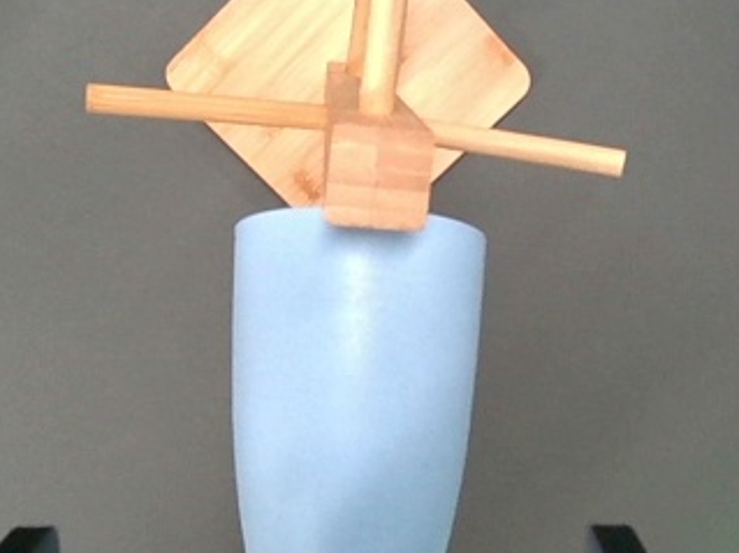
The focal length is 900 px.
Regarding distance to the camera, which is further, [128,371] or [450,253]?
[128,371]

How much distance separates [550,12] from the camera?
538 mm

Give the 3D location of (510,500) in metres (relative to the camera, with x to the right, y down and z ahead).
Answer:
(0.097, 0.154, 0.624)

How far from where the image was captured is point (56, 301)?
22.48 inches

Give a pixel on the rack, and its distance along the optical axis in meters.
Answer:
(374, 123), 0.215 meters

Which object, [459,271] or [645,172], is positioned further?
[645,172]

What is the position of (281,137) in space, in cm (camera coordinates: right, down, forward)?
(-5.3, -8.4, 54.0)

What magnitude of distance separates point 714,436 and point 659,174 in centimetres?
18.9

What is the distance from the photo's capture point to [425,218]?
219mm

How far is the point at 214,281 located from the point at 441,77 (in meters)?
0.191

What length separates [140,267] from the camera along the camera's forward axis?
568 millimetres

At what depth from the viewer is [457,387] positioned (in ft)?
0.838

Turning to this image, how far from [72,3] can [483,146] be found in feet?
1.056

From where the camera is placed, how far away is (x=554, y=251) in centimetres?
57.8

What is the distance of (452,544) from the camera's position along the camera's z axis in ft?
2.073

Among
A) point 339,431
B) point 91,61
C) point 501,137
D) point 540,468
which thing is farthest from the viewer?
point 540,468

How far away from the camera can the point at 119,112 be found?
0.300m

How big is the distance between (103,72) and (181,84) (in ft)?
0.165
